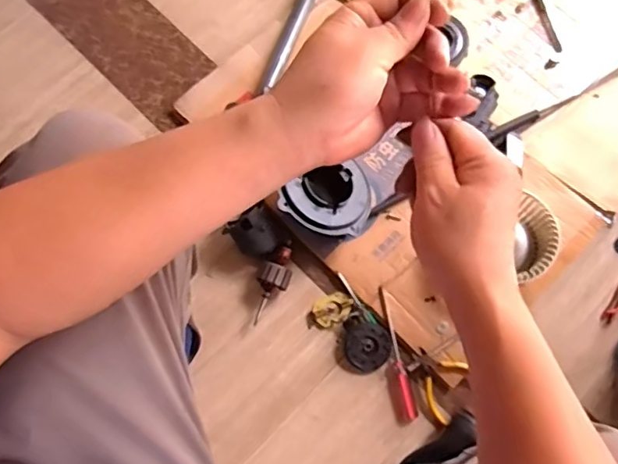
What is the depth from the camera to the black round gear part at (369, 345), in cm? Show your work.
Edge pixels: (362, 316), (362, 374)
True size across the line of sight ~ 8.5 cm
Size in the image = 374 - 316 = 58 px
Focal length ~ 550 px
Depth = focal length * true size / size in the image = 550 * 8.5 / 58 = 80.6 cm
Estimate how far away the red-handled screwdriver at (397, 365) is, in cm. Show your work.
Edge pixels: (378, 289), (410, 423)
True size across the line of sight ~ 20.3 cm
Size in the image = sqrt((410 - 378)**2 + (423 - 289)**2) = 138 px
Depth = focal length * true size / size in the image = 550 * 20.3 / 138 = 80.9 cm
